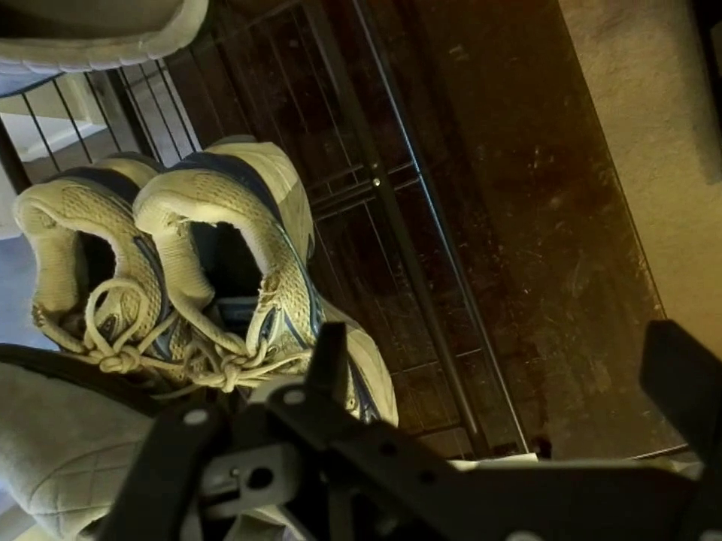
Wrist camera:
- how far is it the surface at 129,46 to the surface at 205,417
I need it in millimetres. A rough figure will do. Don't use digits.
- three hundred forty-five millimetres
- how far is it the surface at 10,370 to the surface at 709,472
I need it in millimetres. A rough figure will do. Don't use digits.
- three hundred seventy-eight millimetres
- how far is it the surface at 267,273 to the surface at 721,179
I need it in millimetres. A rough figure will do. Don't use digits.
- one thousand three hundred forty-nine millimetres
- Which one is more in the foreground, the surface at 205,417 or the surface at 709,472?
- the surface at 709,472
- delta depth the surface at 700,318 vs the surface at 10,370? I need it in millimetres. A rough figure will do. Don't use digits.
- one thousand eleven millimetres
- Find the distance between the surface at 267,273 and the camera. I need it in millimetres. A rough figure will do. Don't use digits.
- three hundred twenty millimetres
